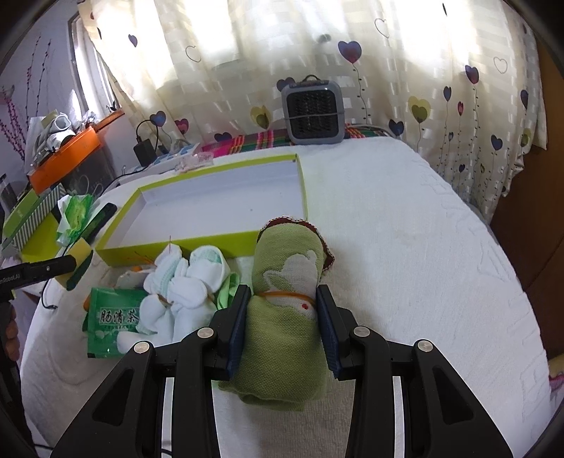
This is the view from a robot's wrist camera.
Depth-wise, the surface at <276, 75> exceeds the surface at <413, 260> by 0.228m.
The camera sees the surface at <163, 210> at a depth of 0.298m.
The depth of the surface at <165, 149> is 0.547m.
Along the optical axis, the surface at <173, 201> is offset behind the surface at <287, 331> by 0.220m.
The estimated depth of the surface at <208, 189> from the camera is 0.315m.
